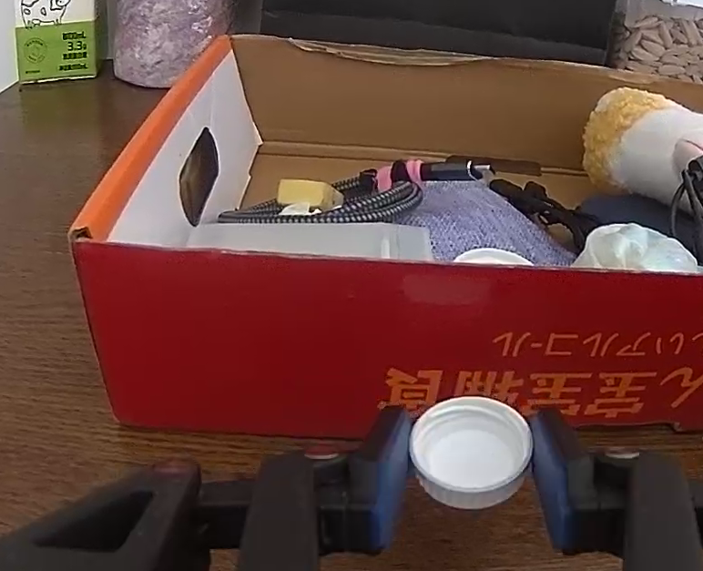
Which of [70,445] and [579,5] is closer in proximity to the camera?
[70,445]

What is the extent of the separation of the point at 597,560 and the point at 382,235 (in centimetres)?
12.5

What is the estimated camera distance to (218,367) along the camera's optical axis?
0.194 meters

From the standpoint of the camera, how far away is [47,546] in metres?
0.078

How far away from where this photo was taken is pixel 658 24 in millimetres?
442

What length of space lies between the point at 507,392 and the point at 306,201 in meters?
0.125

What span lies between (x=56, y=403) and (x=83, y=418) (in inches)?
0.55

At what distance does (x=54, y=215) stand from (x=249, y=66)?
0.136 m

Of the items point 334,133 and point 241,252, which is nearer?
point 241,252

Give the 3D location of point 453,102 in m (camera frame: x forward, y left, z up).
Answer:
(0.377, -0.056, 0.105)

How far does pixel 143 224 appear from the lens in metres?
0.216

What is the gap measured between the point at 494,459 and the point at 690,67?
17.53 inches

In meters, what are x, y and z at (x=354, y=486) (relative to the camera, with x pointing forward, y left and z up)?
(0.104, 0.000, -0.031)

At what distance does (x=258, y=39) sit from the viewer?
1.189 feet

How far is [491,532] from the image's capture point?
0.608ft

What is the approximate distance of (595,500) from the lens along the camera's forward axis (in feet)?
0.315

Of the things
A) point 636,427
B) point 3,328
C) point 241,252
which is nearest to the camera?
point 241,252

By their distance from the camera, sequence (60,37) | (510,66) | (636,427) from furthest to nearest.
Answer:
1. (60,37)
2. (510,66)
3. (636,427)

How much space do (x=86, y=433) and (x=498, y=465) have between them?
143 mm

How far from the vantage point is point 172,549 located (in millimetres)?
81

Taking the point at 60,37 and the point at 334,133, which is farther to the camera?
the point at 60,37

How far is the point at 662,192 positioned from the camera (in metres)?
0.295

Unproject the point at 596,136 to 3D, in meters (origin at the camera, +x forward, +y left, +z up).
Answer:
(0.336, -0.127, 0.079)
